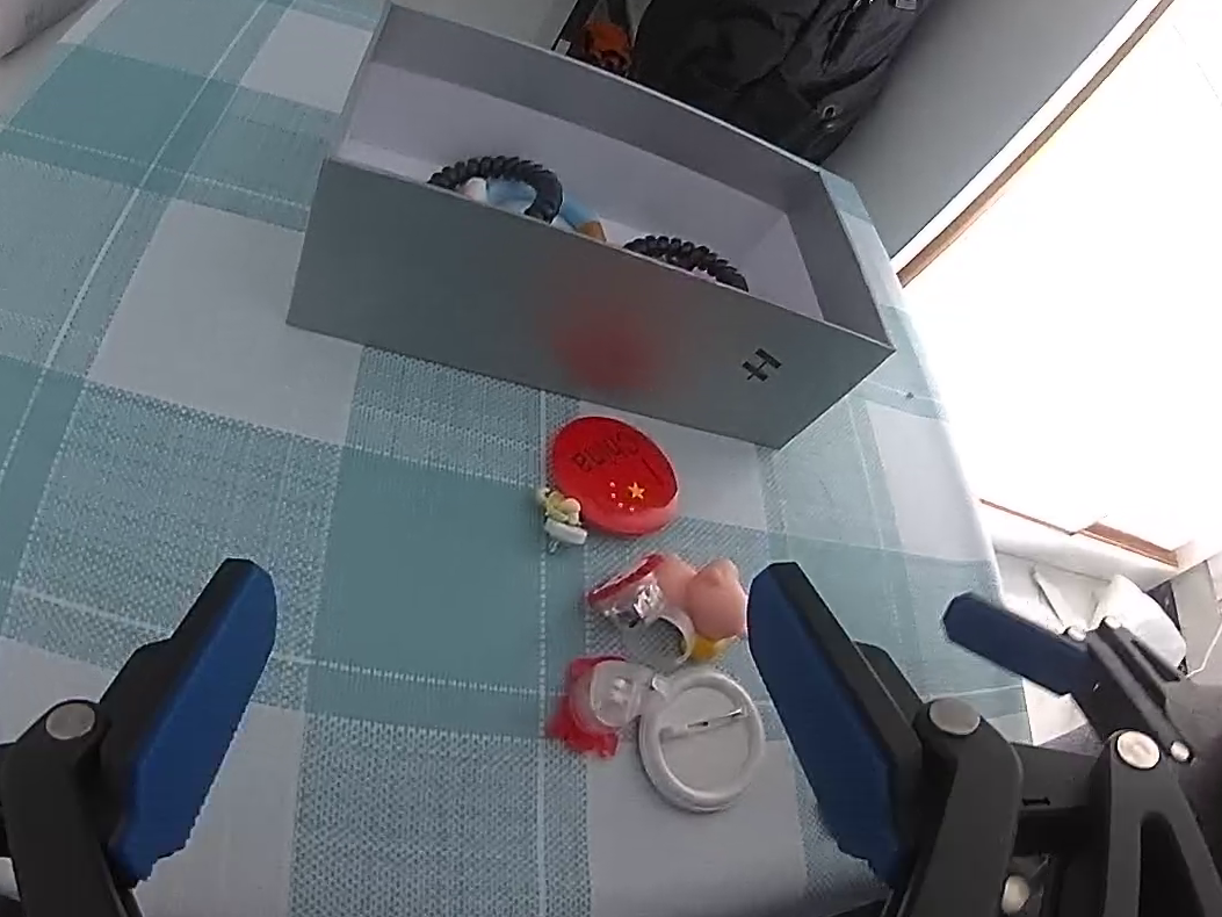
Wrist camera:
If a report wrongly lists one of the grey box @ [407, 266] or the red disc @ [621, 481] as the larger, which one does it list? the red disc
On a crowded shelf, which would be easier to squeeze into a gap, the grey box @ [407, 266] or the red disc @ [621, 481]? the red disc
